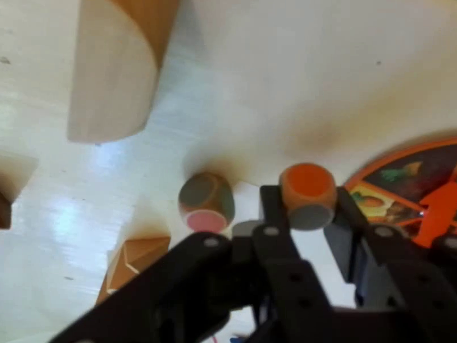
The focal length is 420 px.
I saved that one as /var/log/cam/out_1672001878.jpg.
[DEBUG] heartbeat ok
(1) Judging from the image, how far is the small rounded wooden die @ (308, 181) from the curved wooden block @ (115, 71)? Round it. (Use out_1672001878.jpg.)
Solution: 3 inches.
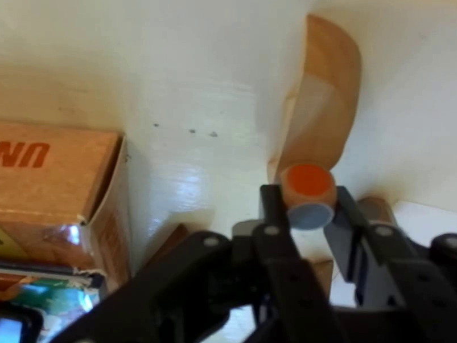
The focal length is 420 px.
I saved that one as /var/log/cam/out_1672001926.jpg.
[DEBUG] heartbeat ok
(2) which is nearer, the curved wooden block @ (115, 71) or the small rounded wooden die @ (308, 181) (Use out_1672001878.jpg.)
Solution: The curved wooden block.
